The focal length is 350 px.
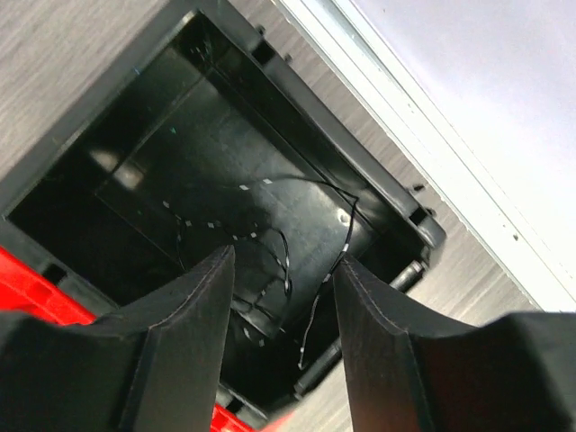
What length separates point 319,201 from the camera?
0.719 feet

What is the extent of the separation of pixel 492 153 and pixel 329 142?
149 millimetres

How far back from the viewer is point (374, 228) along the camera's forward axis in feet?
0.737

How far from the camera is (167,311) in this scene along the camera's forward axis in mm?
82

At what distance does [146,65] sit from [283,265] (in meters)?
0.139

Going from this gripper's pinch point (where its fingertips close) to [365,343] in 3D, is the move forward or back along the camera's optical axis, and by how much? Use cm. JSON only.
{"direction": "back", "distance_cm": 6.1}

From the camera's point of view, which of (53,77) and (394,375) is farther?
(53,77)

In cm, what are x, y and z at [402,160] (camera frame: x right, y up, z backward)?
(7.3, 3.5, -22.6)

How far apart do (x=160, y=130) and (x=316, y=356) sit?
0.153 metres

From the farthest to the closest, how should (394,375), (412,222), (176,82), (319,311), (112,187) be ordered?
1. (319,311)
2. (112,187)
3. (176,82)
4. (412,222)
5. (394,375)

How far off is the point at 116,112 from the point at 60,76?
3.50 inches

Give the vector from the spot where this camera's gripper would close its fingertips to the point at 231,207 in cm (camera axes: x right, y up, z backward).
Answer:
(-3.2, 2.3, -6.2)

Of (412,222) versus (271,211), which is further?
(271,211)

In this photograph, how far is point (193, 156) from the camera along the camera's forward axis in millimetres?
202

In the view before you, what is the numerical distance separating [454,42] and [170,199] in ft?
0.628

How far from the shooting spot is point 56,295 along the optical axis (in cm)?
12.9

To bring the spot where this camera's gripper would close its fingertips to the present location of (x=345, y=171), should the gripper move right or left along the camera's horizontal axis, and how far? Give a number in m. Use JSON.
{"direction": "right", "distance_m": 0.027}

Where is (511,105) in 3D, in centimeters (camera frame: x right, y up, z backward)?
(13.4, 6.6, -21.0)

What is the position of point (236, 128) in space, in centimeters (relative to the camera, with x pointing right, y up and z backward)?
(-3.1, 5.0, -20.3)

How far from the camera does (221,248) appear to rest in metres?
0.146

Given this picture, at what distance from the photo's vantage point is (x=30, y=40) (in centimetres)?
18.4

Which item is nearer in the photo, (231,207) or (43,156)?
(43,156)

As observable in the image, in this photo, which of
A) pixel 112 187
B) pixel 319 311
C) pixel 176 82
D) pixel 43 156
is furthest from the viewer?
pixel 319 311

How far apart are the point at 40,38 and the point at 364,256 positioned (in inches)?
8.71

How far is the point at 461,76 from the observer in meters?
0.212

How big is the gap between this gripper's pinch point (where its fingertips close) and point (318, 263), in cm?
8.0

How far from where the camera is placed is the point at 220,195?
8.23 inches
